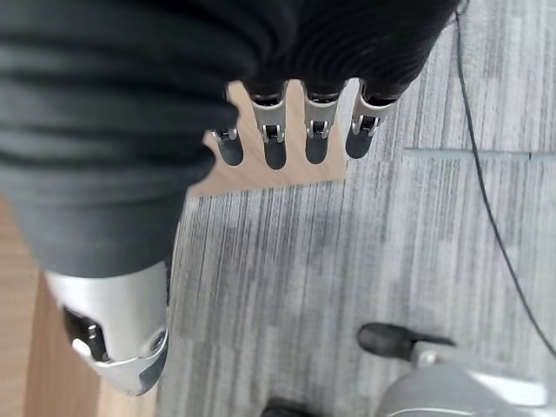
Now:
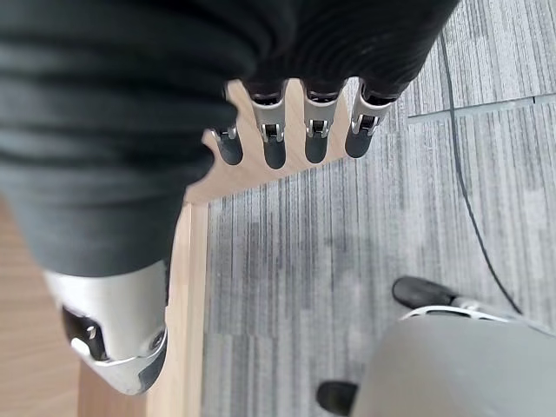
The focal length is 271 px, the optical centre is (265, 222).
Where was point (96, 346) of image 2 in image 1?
on the gripper
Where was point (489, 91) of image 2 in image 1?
[489, 138]
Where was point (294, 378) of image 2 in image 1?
[251, 391]
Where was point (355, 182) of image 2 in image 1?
[341, 205]
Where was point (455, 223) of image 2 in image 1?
[430, 266]
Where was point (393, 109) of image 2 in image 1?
[392, 135]
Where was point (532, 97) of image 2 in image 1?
[529, 153]
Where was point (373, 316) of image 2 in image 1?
[337, 343]
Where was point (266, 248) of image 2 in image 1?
[240, 257]
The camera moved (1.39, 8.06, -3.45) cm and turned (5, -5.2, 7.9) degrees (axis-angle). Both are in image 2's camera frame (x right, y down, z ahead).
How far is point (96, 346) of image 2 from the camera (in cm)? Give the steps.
Same point in image 1: it moves with the camera, so can't triangulate
Estimated depth ≈ 7.4 cm
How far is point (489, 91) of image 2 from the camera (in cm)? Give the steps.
Same point in image 1: (489, 138)
Lens distortion: small
Corrected for the turn = (489, 138) rotated by (-5, 5.2, -7.9) degrees = (513, 125)
Parallax in y = 125 − 91 = 34 px
Pixels from centre = 125 − 222 = -97 px
Depth = (focal length × move down − pixels from centre × move ahead) / parallax = (271 × 8.06 − (-97) × (-3.45)) / 34 = (2184.26 − 334.65) / 34 = 1849.61 / 34 = 54.4 cm
